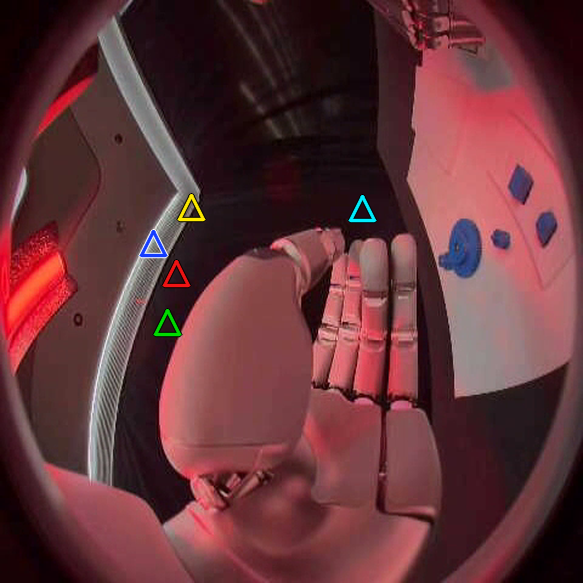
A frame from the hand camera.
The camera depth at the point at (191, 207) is 129.2 cm.
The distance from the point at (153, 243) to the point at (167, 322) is 55.9 cm.
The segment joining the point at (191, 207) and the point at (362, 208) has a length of 143.5 cm.
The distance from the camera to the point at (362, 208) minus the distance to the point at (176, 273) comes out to -24.6 cm.
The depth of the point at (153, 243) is 102.7 cm.
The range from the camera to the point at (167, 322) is 91.9 cm.
